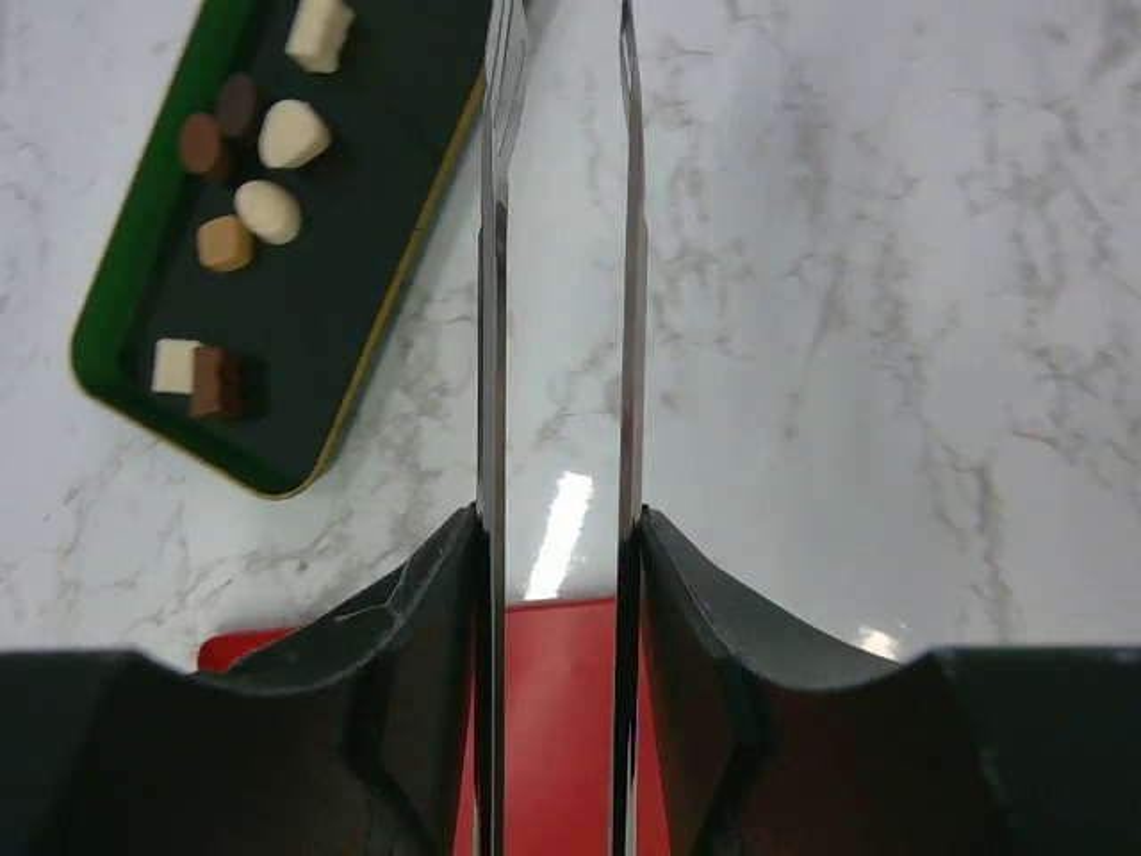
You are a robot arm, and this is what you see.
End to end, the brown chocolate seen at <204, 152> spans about 3.9 centimeters.
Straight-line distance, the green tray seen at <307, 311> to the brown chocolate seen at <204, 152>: 10.2 centimeters.
